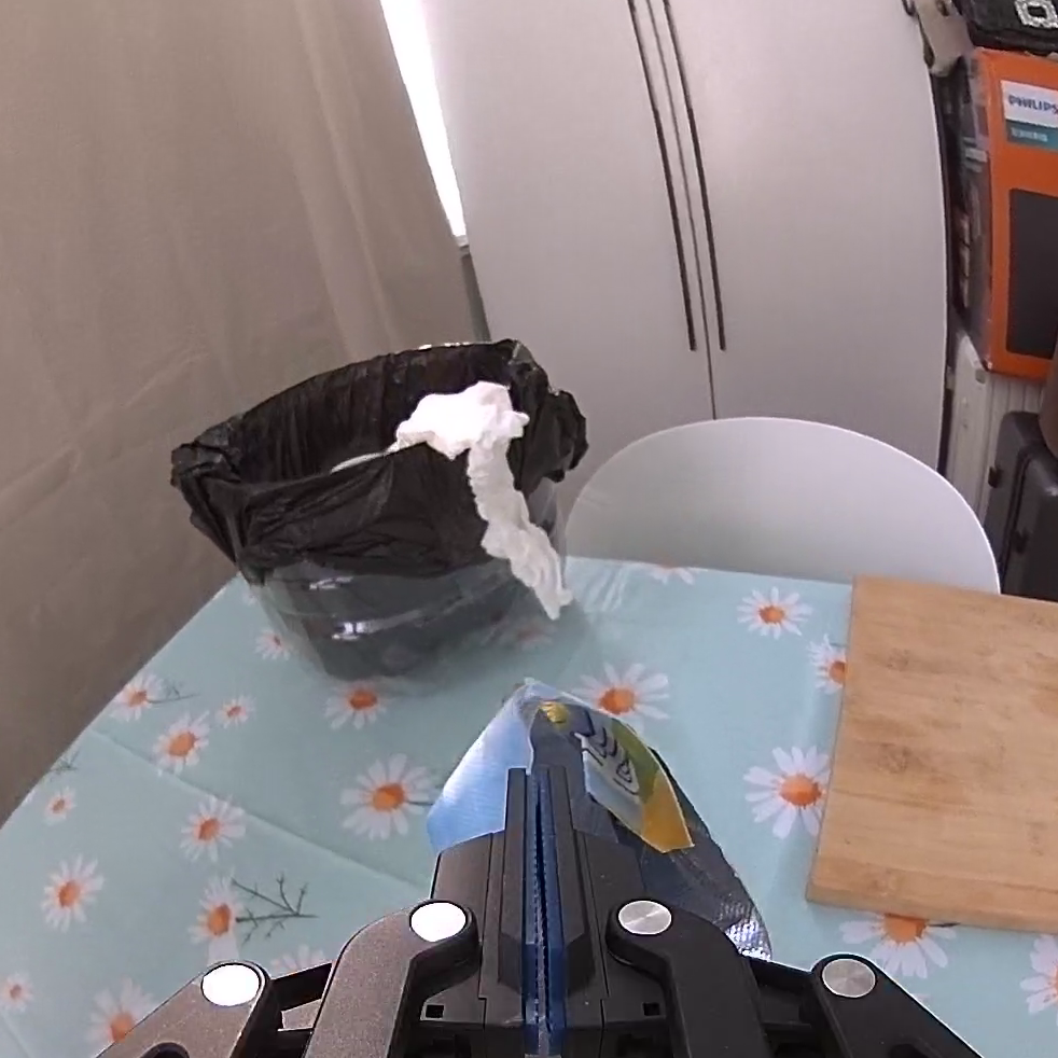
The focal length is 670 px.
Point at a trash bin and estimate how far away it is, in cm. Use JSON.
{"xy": [357, 542], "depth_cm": 35.7}
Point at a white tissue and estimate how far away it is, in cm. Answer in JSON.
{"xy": [476, 420], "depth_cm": 31.6}
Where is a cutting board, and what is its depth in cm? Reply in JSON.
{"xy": [979, 799], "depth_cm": 27.9}
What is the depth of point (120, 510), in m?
0.72
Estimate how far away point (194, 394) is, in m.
0.80
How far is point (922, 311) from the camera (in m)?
0.98
